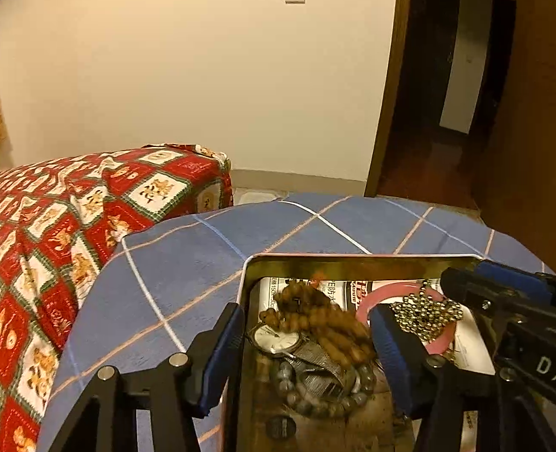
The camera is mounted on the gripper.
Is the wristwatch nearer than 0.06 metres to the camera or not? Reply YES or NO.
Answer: NO.
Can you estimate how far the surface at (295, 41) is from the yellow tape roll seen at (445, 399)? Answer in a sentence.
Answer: I can't spot any yellow tape roll.
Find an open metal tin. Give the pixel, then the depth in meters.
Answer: (360, 261), 0.19 metres
